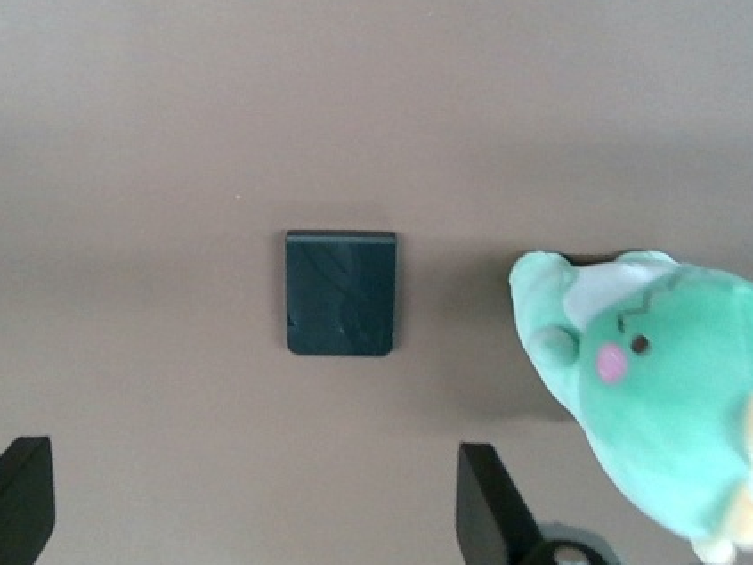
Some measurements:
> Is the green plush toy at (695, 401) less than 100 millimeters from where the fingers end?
No
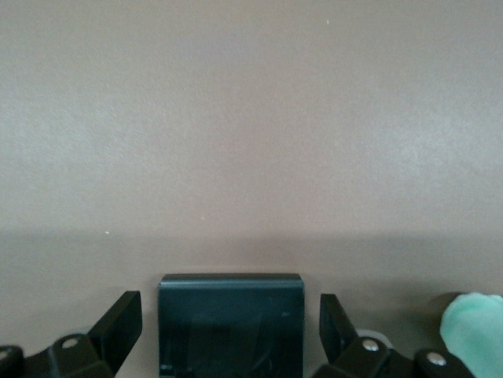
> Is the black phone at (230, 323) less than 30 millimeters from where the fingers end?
Yes
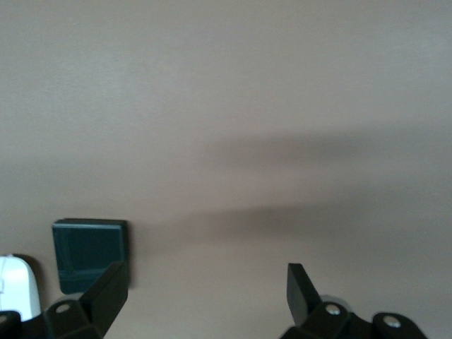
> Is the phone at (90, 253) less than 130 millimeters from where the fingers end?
No
